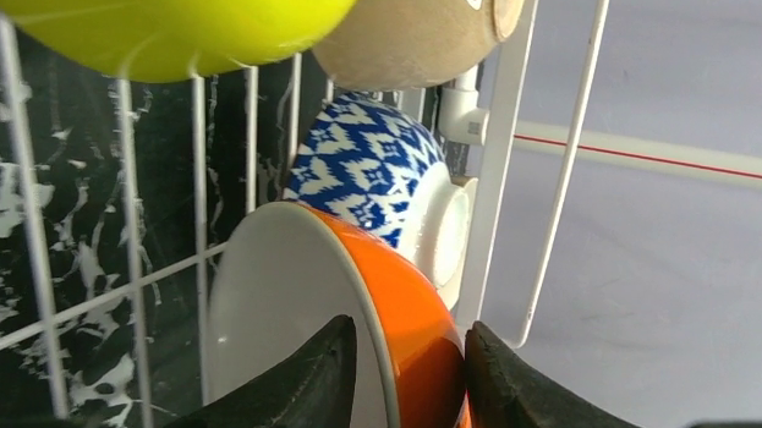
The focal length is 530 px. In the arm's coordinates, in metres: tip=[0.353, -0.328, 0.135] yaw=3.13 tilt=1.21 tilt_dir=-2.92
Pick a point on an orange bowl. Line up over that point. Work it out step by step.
Orange bowl: at (308, 272)
Going straight down, the gripper lands at: (89, 240)
Gap right in the image ≈ 0.011 m
Gap up in the image ≈ 0.001 m
Image right, in the arm's axes = (cos(yaw), sin(yaw)) = (cos(3.13), sin(3.13)) = (-1.000, 0.012)
Image up, in the arm's axes = (-sin(yaw), cos(yaw)) = (-0.012, -1.000)
Move = gap right · image right + gap up · image up = 0.011 · (-1.000, 0.012) + 0.001 · (-0.012, -1.000) = (-0.011, -0.001) m
New position = tip + move = (0.353, -0.328) + (-0.011, -0.001) = (0.342, -0.329) m
Length of the move = √((-0.011)² + (-0.001)²) = 0.011 m
Lined up before moving (within 0.02 m)? 0.011 < 0.02, so yes
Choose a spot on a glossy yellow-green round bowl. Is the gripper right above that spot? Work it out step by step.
Glossy yellow-green round bowl: at (157, 25)
Going straight down, the gripper lands at: (89, 240)
Gap right in the image ≈ -0.015 m, after correcting for the viewing angle (in raw pixels, the point is right of the landing spot)
Gap up in the image ≈ 0.080 m
Image right, in the arm's axes = (cos(yaw), sin(yaw)) = (cos(3.13), sin(3.13)) = (-1.000, 0.012)
Image up, in the arm's axes = (-sin(yaw), cos(yaw)) = (-0.012, -1.000)
Move = gap right · image right + gap up · image up = -0.015 · (-1.000, 0.012) + 0.080 · (-0.012, -1.000) = (0.014, -0.080) m
New position = tip + move = (0.353, -0.328) + (0.014, -0.080) = (0.367, -0.408) m
Length of the move = √(0.014² + (-0.080)²) = 0.081 m
Lined up (within 0.02 m)? 0.081 ≥ 0.02, so no
